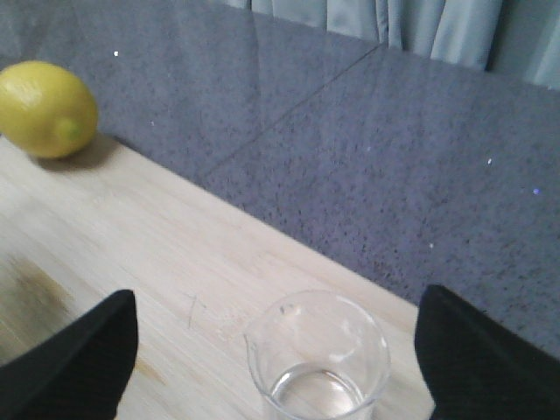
To reach the lemon, what x, y, z offset in centimeters should be added to the fingertip position? Axes are the camera's: x right, y down, z forward.
-15.9, -9.6, 17.3
